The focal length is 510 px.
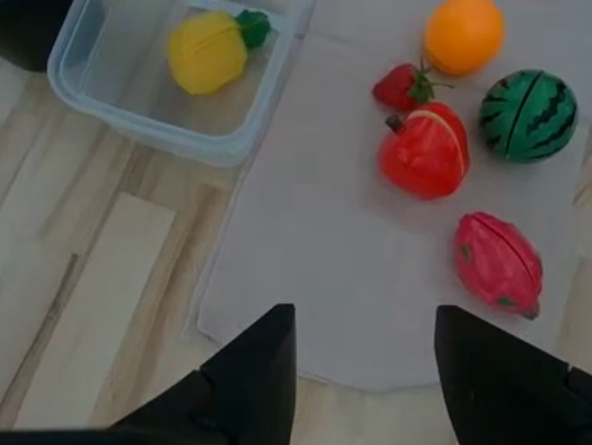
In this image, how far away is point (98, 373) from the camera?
1.108 ft

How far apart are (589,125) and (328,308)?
0.798 ft

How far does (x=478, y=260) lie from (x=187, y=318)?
0.641 feet

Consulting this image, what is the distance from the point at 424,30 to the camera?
37.0cm

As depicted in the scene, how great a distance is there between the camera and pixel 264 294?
1.138ft

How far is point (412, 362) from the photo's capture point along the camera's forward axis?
0.337 metres

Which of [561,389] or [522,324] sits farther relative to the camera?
[522,324]

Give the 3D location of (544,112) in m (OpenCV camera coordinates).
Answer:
(0.157, -0.070, 0.316)

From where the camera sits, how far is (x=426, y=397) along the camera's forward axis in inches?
13.16

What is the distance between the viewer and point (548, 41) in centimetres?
39.2

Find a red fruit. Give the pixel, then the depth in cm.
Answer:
(427, 151), 32.3 cm

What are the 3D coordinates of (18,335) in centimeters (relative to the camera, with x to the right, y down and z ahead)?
(-18.4, 7.5, 34.3)

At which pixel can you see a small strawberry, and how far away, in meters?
(401, 87), 0.356 meters

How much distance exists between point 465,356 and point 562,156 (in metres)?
0.340

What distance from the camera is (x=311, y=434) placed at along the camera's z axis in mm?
329

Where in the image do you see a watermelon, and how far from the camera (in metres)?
[526,114], 0.318 metres

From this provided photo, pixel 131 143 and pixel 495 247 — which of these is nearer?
pixel 495 247

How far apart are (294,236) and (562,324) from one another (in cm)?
20.0

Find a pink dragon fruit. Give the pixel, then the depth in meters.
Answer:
(500,261), 0.311 meters

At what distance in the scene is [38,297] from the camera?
34.8cm
